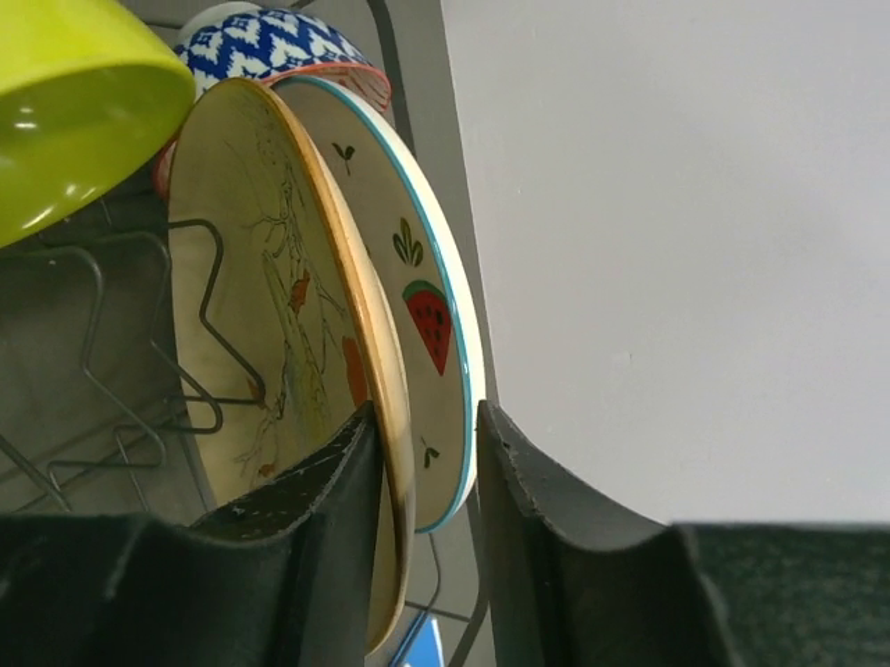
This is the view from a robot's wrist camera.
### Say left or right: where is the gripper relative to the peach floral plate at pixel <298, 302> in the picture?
right

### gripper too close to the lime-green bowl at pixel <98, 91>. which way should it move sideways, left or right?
right

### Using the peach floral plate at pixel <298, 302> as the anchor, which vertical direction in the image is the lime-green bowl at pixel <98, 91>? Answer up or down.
up

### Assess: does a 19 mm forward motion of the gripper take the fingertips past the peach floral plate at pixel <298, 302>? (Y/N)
N

